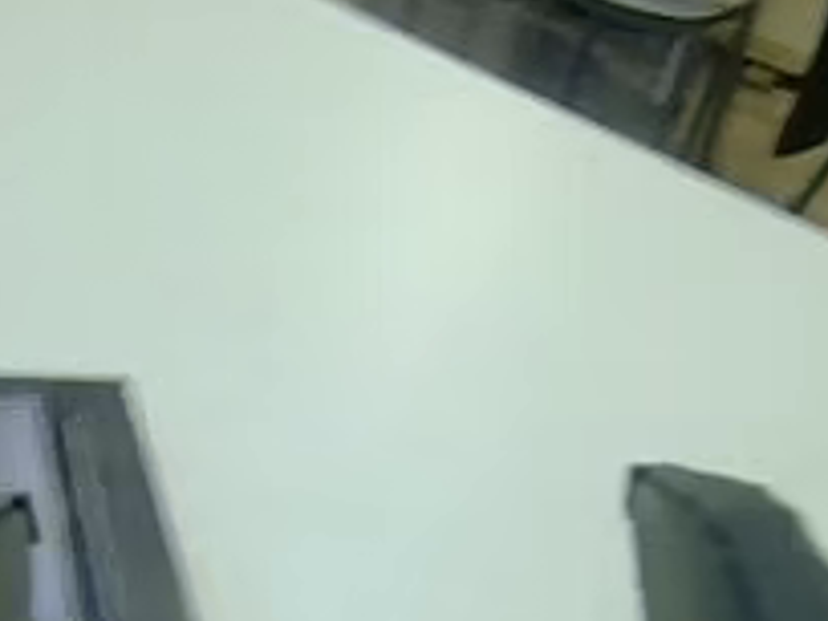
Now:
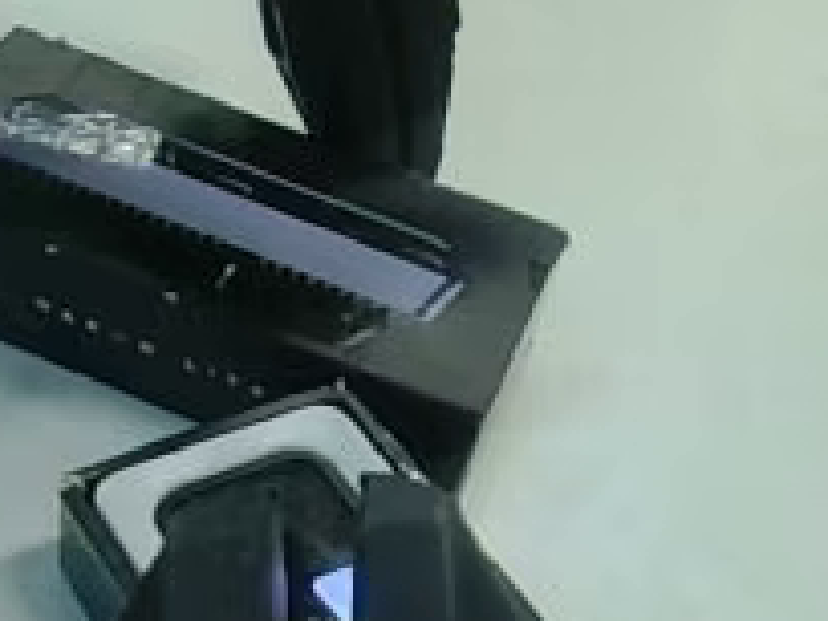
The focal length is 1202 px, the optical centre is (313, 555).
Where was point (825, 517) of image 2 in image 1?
out of view
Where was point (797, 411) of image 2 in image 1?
out of view
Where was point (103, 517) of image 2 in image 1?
out of view
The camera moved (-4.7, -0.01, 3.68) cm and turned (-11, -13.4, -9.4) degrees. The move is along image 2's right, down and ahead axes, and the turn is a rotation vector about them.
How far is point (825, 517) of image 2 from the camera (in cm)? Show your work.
Match in image 1: out of view, so can't triangulate
Estimated depth ≈ 21.7 cm
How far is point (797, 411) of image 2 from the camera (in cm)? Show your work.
Match in image 1: out of view, so can't triangulate
Estimated depth ≈ 23.3 cm
